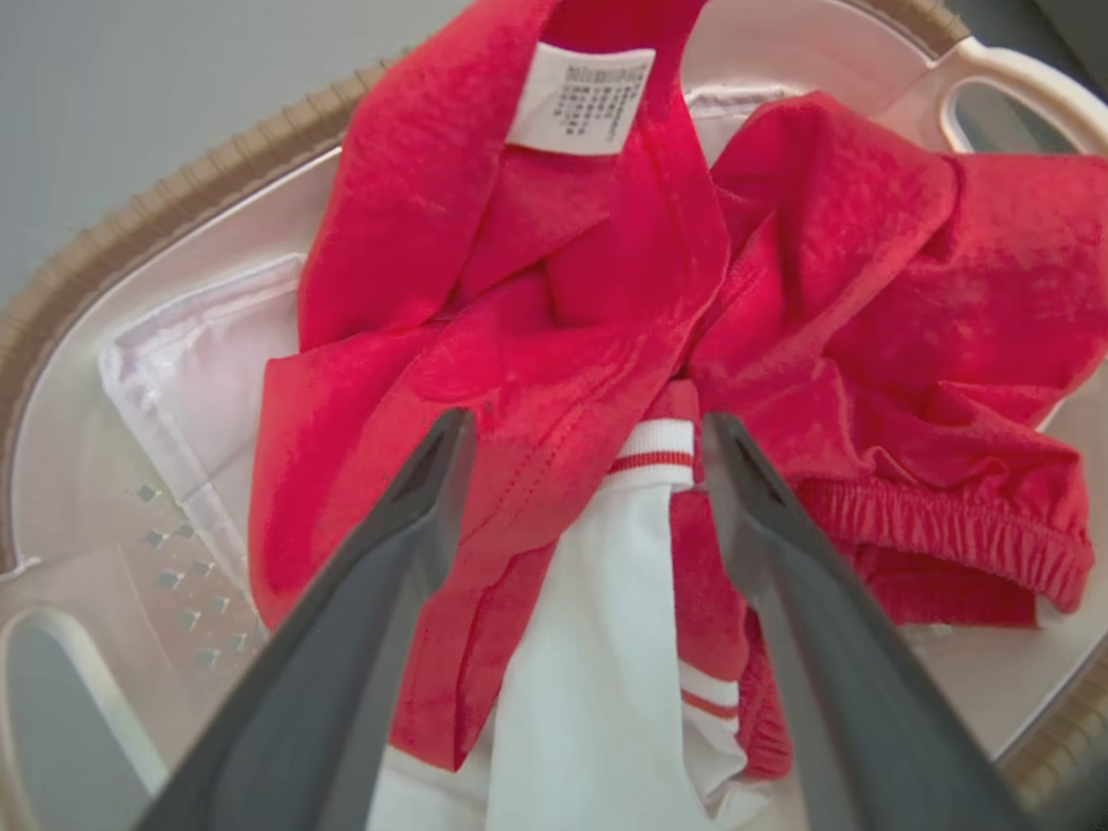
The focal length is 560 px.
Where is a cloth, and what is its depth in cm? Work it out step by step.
Position in the image: (841, 286)
Edge pixels: (287, 358), (1034, 428)
Span in pixels = sqrt((1034 - 287)**2 + (428 - 358)**2) = 750 px
Actual span ~ 21.5 cm
Distance from the camera = focal length * actual span / span in pixels = 560 * 21.5 / 750 = 16.1 cm
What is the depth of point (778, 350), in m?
0.156
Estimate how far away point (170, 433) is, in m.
0.149
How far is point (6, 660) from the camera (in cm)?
10.6
